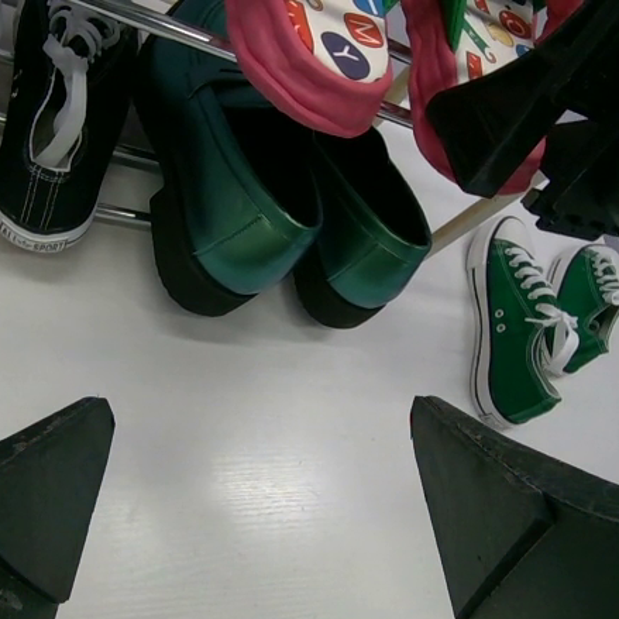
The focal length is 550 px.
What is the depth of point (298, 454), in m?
0.434
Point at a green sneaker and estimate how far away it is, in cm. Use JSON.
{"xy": [592, 282], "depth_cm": 65.7}
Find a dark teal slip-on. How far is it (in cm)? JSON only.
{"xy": [372, 246], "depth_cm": 38.8}
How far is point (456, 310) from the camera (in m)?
0.591
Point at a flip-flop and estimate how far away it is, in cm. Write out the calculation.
Location: (313, 55)
Edge pixels: (241, 68), (389, 68)
Apparent span = 389 − 241 = 148 px
Physical span ≈ 7.1 cm
Depth = focal length × physical span ÷ apparent span = 550 × 7.1 ÷ 148 = 26.4 cm
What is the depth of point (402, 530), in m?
0.457
